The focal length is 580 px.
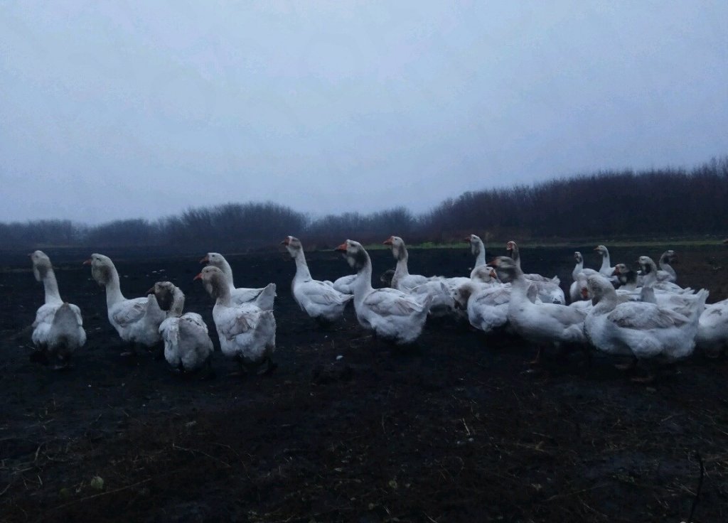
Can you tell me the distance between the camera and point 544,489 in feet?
13.9

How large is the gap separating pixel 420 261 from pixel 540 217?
27160 millimetres

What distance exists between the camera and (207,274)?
799 centimetres

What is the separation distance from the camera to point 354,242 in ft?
30.8

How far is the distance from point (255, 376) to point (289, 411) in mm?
1730

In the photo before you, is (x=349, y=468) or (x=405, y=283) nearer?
(x=349, y=468)

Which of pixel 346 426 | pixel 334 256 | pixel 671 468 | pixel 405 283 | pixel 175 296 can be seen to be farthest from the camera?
pixel 334 256

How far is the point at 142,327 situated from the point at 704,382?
7.35 metres

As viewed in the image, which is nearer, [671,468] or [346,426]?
[671,468]

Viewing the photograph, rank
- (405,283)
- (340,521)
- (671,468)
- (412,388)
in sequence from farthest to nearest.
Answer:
(405,283) > (412,388) > (671,468) > (340,521)

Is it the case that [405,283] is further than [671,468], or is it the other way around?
[405,283]

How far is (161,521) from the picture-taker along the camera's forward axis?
12.8 feet

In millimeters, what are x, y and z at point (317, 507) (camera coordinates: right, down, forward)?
(-326, 1721, 4035)

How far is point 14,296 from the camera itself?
1537 cm

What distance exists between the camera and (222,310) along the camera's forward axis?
25.5 feet

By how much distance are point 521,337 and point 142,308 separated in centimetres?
552

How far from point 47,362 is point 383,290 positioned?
4.87 m

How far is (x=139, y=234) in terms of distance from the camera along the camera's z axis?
60469 mm

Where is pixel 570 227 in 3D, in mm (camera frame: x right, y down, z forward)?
(15898, -2654, 44344)

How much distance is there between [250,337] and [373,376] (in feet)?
5.31

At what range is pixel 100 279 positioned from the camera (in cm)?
923

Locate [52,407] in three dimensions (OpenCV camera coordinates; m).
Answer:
(-3.48, 1.63, 6.44)

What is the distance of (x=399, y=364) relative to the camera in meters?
7.86
